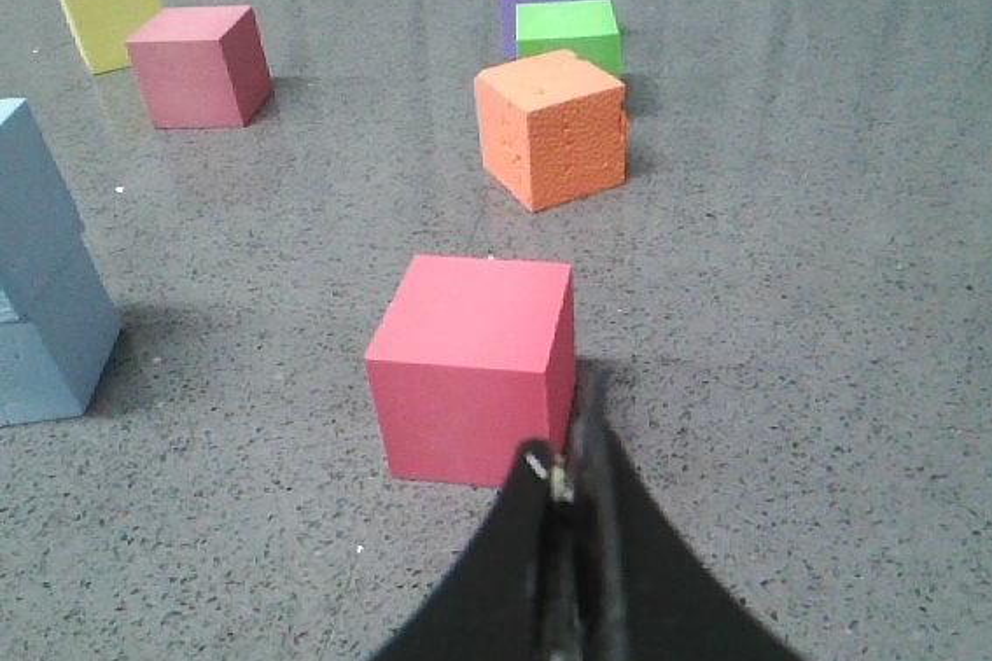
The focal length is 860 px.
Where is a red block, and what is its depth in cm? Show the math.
Pixel: (473, 348)
Opposite edges: (465, 482), (475, 260)
Span in pixels = sqrt((475 - 465)**2 + (482 - 260)**2) = 222 px
Physical span ~ 8.1 cm
Distance = focal length * physical span / span in pixels = 860 * 8.1 / 222 = 31.4 cm
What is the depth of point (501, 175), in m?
0.487
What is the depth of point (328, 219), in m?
0.468
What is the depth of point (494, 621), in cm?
7.3
